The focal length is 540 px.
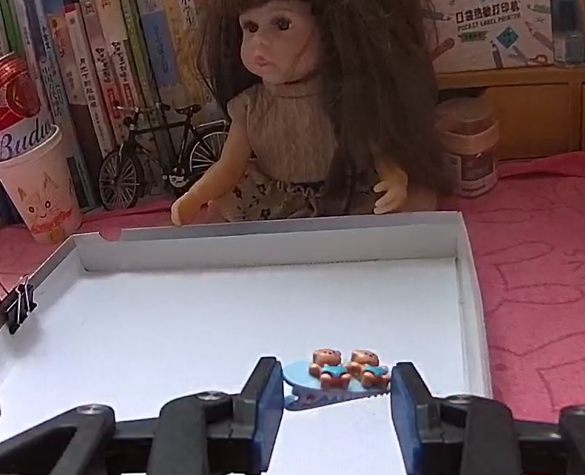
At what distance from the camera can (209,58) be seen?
1.425 ft

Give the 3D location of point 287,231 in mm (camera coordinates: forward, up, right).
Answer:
(383, 4, -4)

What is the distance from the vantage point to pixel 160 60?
523 mm

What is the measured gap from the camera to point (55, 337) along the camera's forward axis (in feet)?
1.173

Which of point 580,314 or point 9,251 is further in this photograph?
point 9,251

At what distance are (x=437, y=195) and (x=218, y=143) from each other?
0.719 ft

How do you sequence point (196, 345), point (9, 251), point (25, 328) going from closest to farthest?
point (196, 345), point (25, 328), point (9, 251)

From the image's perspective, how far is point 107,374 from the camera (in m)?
0.317

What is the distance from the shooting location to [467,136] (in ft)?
1.366

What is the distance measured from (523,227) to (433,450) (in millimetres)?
335

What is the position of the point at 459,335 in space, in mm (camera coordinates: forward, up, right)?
(296, -55, 93)

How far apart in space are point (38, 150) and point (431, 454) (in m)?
0.469

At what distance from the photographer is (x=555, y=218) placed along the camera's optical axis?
39.0 centimetres

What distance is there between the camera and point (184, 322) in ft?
1.157

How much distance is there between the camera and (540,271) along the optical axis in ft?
1.101

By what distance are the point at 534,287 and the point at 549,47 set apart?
0.241 metres

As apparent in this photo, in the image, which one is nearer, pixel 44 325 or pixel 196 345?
pixel 196 345

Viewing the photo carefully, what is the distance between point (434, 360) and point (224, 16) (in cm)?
28.5

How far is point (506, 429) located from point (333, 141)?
34.1 cm

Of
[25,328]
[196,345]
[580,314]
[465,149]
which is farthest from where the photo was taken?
[465,149]

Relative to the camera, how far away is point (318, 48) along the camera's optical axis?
0.373 metres

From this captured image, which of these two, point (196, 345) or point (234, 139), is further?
point (234, 139)

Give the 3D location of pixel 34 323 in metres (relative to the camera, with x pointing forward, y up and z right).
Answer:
(0.368, -0.062, -0.189)
